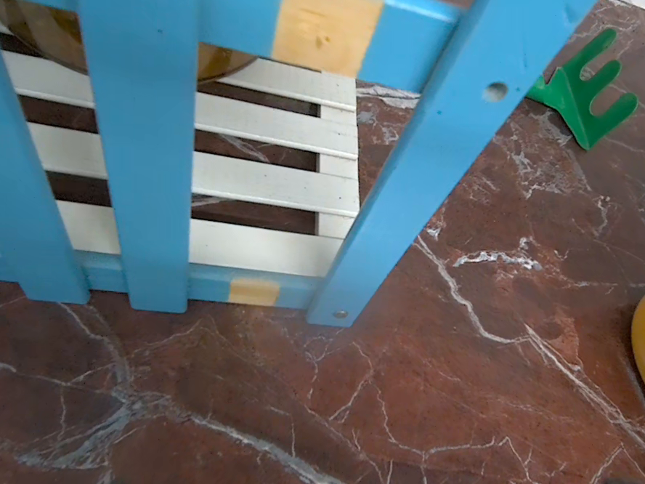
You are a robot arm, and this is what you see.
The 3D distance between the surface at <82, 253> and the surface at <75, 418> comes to 5 cm.
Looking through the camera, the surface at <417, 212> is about 15 cm away.
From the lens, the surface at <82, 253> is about 19 cm away.
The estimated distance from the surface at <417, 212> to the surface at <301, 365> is 9 cm.
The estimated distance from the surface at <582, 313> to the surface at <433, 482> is 13 cm.
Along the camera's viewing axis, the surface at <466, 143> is 12 cm out.
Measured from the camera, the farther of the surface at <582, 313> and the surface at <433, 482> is the surface at <582, 313>.
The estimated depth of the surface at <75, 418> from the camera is 18 cm.
